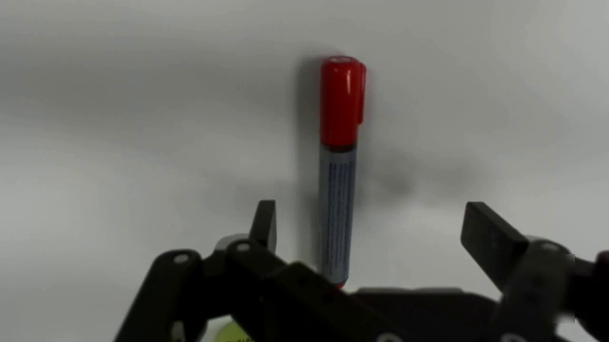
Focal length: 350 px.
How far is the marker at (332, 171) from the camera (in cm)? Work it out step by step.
Physical size: about 1.8 cm
Endpoints: (318, 171), (355, 172)
Size in the image = sqrt((355 - 318)^2 + (172 - 171)^2) = 37 px
Distance = focal length * physical size / size in the image = 350 * 1.8 / 37 = 17.0 cm
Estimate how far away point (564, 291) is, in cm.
8.8
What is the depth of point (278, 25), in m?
0.150
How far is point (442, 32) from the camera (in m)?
0.149
